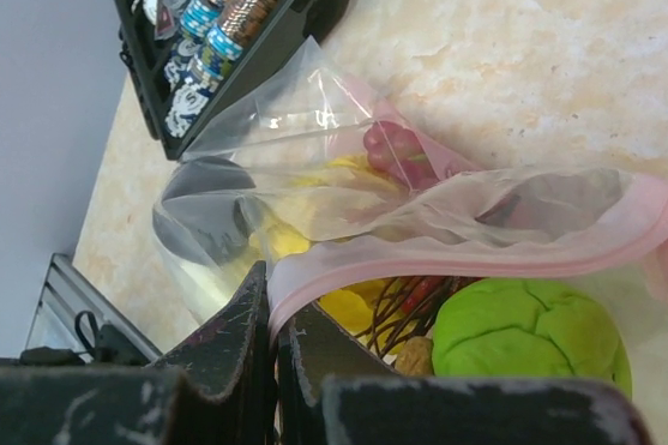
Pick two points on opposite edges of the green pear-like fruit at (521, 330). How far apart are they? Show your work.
Real size ~ 7.1 cm
Edges: (437, 321), (622, 342)
Size in pixels = sqrt((622 - 437)**2 + (342 - 321)**2) = 186 px
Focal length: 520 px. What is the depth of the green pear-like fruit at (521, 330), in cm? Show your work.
Distance from the camera = focal length * real size / size in pixels = 520 * 7.1 / 186 = 19.8 cm
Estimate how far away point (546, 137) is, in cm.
28.1
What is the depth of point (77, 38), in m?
0.685
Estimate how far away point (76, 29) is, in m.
0.682
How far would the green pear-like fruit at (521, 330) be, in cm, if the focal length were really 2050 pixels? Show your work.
Distance from the camera = focal length * real size / size in pixels = 2050 * 7.1 / 186 = 78.3 cm
